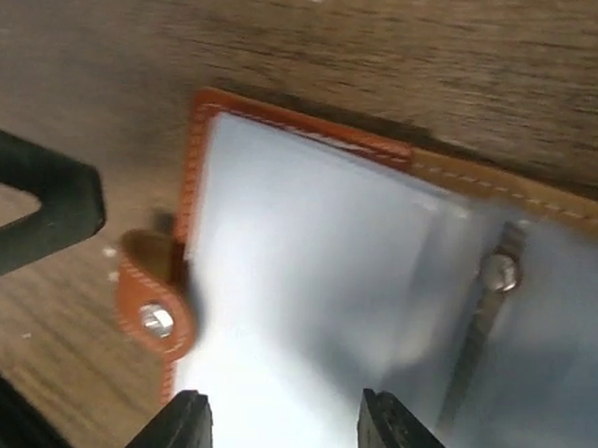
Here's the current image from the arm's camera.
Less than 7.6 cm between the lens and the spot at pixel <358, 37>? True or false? False
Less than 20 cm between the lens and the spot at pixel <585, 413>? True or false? True
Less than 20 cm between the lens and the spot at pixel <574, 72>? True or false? True
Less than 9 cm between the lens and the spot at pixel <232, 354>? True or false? False
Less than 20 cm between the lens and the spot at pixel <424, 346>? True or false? True
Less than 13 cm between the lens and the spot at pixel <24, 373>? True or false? False
